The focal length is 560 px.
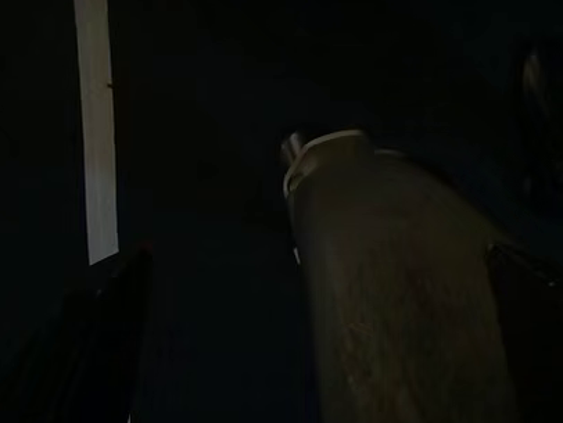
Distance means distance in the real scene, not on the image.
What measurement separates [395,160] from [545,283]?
0.420 ft

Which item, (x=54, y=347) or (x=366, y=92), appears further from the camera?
(x=366, y=92)

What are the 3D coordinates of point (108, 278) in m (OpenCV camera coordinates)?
(-0.027, 0.010, 0.087)

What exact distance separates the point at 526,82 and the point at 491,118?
0.164 ft

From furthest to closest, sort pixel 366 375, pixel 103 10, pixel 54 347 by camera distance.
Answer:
pixel 103 10
pixel 366 375
pixel 54 347

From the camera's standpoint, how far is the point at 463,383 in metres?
0.097

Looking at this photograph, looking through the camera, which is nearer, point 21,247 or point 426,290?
point 426,290

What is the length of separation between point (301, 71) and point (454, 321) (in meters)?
0.479

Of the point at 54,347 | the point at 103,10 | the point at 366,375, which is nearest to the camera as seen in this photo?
the point at 54,347

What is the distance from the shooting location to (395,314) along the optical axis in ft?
0.367

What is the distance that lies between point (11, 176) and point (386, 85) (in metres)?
0.385

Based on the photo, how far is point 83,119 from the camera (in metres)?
0.549

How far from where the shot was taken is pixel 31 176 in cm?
55.3

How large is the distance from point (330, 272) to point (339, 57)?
1.489ft

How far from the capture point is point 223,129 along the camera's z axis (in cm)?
56.3

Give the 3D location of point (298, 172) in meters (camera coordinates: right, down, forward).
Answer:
(0.009, -0.019, 0.280)

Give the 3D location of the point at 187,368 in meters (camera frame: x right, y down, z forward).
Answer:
(-0.098, 0.165, 0.584)

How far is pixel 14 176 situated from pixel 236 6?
0.913 ft

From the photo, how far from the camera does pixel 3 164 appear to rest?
0.551 meters

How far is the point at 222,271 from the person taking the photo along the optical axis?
0.576 metres

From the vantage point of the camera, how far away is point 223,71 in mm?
556

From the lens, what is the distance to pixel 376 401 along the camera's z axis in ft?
0.330

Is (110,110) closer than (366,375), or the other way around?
(366,375)
